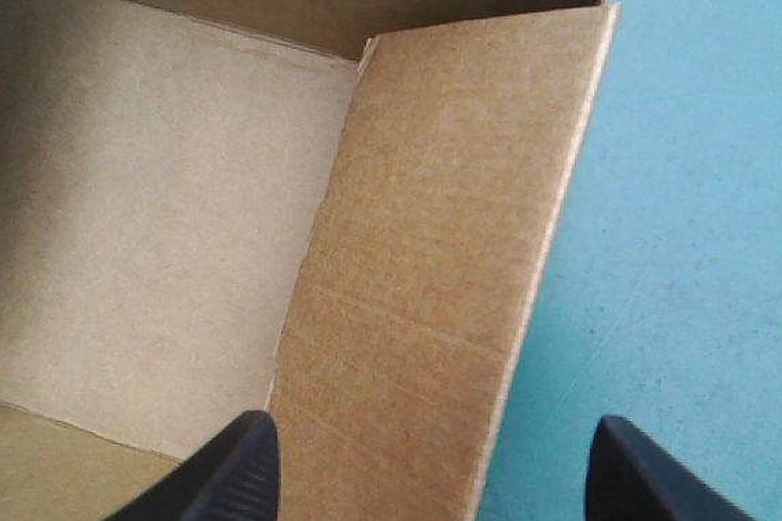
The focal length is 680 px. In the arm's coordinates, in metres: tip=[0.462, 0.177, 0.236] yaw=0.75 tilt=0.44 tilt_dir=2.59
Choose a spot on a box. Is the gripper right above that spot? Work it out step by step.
Box: pixel (251, 211)
Going straight down, the gripper lands at: (473, 388)
Offset right in the picture ≈ -0.093 m
Offset up in the picture ≈ 0.070 m
Picture right, in the arm's axes = (cos(yaw), sin(yaw)) = (cos(0.75), sin(0.75)) = (0.732, 0.682)
Picture up, in the arm's axes = (-sin(yaw), cos(yaw)) = (-0.682, 0.732)
Move = offset right × picture right + offset up × picture up = -0.093 × (0.732, 0.682) + 0.070 × (-0.682, 0.732) = (-0.116, -0.012) m
Goal = tip + move = (0.462, 0.177) + (-0.116, -0.012) = (0.346, 0.165) m
Length of the move = √((-0.116)² + (-0.012)²) = 0.117 m
Lined up (within 0.02 m)? 0.117 ≥ 0.02, so no
